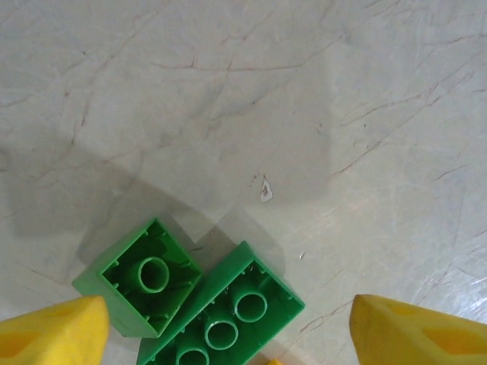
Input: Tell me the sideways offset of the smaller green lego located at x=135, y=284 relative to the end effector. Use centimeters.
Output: Best guess: 3.3 centimeters left.
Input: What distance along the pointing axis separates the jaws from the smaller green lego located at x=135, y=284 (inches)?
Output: Roughly 0.8 inches.
